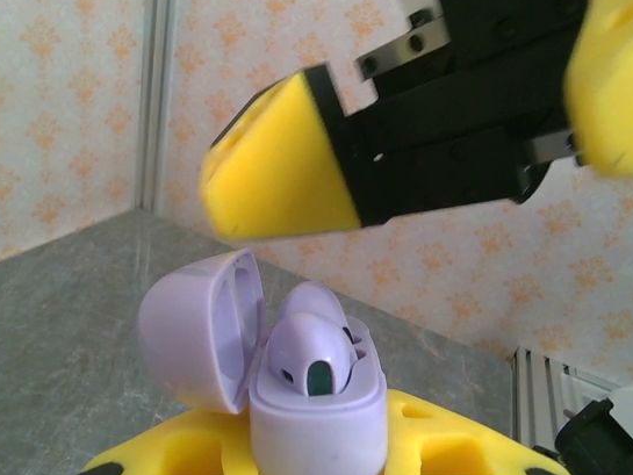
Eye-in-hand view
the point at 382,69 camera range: 16.7 cm
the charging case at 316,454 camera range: 5.7 cm
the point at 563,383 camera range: 66.5 cm
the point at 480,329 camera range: 74.4 cm
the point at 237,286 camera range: 8.0 cm
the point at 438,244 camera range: 72.3 cm
